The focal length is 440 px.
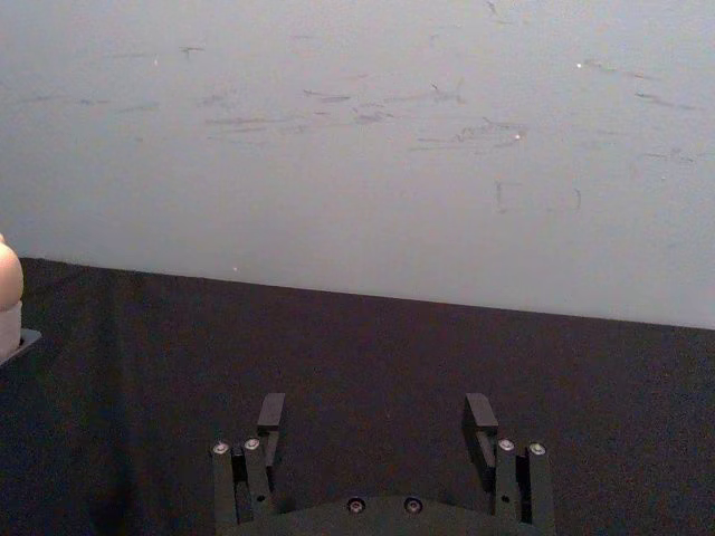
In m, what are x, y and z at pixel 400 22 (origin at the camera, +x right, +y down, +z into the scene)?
(0.035, -0.186, 0.330)

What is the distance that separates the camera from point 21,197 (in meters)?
0.483

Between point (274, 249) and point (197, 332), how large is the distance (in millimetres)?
113

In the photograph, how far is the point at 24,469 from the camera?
249 mm

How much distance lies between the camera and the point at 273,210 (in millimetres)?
421

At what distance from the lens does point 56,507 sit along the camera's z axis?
22.8cm

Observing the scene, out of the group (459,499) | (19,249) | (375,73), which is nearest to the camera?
(459,499)

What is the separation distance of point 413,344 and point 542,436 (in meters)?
0.116

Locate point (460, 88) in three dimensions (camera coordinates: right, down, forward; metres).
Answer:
(0.082, -0.139, 0.340)

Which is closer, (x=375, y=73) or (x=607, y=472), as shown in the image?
(x=607, y=472)

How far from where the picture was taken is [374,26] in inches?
13.21

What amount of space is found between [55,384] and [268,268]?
20.5 cm

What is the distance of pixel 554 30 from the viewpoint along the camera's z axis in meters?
0.310

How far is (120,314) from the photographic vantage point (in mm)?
395

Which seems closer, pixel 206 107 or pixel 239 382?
pixel 239 382

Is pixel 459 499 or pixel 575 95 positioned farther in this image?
pixel 575 95

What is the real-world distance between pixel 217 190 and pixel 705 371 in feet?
1.414

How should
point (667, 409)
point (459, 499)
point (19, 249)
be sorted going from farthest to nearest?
point (19, 249)
point (667, 409)
point (459, 499)

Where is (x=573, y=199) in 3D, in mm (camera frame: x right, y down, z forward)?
(177, -56, 355)

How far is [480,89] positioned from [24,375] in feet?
1.324

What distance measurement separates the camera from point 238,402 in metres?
0.295

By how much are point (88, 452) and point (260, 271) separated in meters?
0.230

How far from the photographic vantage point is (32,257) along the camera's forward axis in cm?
51.6
